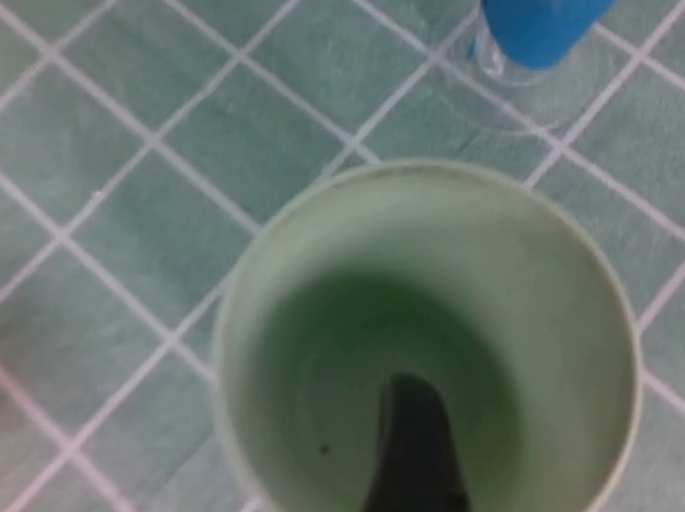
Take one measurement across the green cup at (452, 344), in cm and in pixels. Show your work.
Real span ≈ 8.1 cm
Opposite edges: (214, 344), (638, 344)
Span in the image = 638 − 214 = 424 px
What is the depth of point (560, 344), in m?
0.192
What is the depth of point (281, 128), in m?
0.282
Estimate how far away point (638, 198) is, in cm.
26.9
